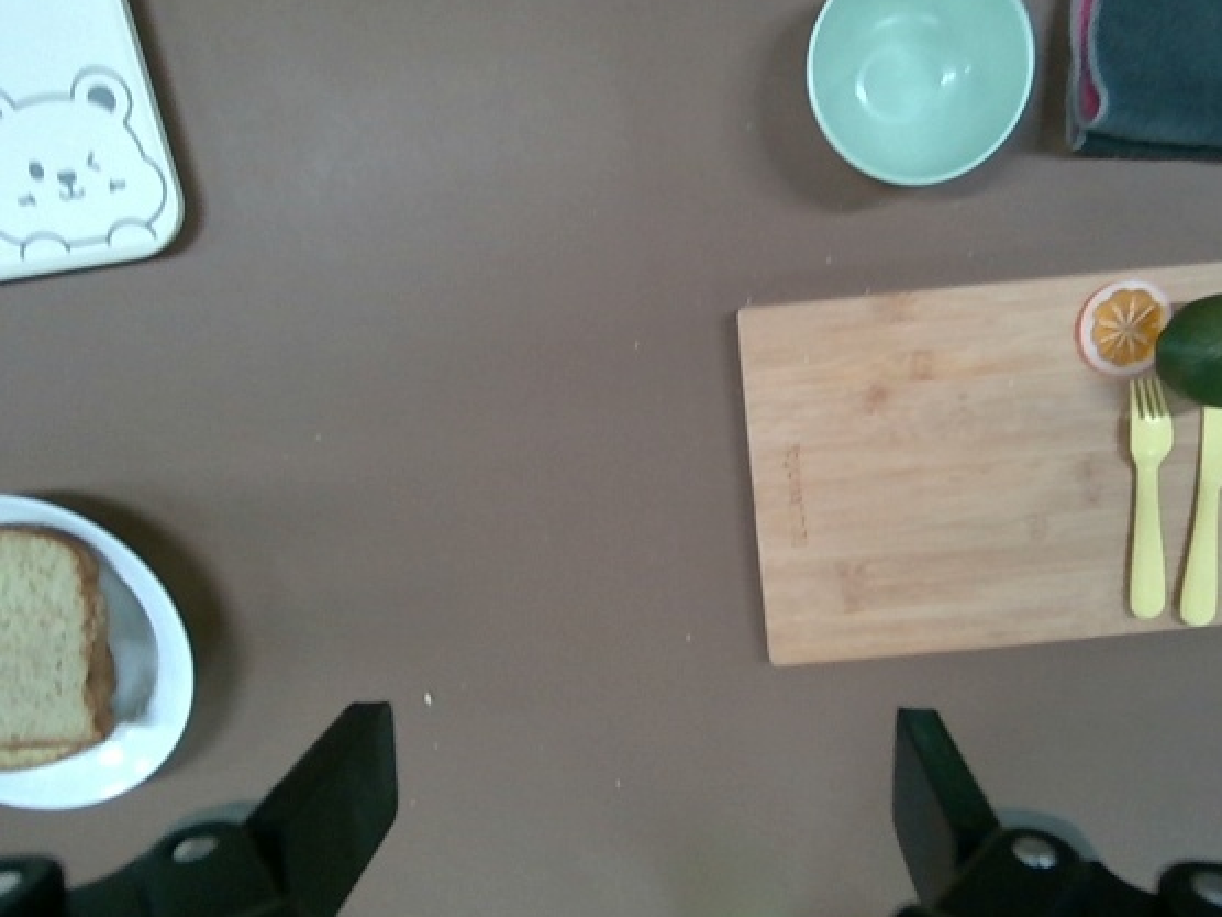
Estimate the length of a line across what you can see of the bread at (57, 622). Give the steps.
Real size ≈ 14.6 cm
Endpoints: (57, 533), (57, 757)
Size in the image = 757 - 533 = 224 px
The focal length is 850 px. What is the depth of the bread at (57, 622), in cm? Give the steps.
Depth = focal length × real size / size in the image = 850 × 14.6 / 224 = 55.4 cm
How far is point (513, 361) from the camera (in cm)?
53.6
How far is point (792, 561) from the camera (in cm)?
54.8
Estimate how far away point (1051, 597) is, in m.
0.551
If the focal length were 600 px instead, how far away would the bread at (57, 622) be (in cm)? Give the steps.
Depth = focal length × real size / size in the image = 600 × 14.6 / 224 = 39.1 cm
